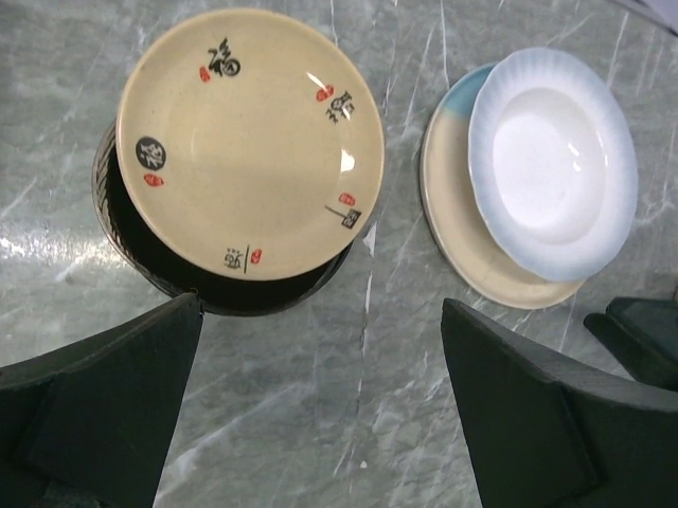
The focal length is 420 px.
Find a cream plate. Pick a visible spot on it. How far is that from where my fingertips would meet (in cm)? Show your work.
Where the fingertips would meet: at (321, 306), depth ≈ 14.9 cm
Cream plate: at (250, 137), depth ≈ 24.9 cm
Ahead = object depth - fingertip depth = 24.9 - 14.9 = 10.0 cm
Right of the fingertips ≈ -4.6 cm
Down from the fingertips ≈ -9.0 cm
Total distance = sqrt(ahead^2 + right^2 + down^2) = sqrt(10.0^2 + (-4.6)^2 + (-9.0)^2) = 14.2 cm
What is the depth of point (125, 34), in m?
0.249
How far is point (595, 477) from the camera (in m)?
0.063
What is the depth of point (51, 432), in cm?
7.2
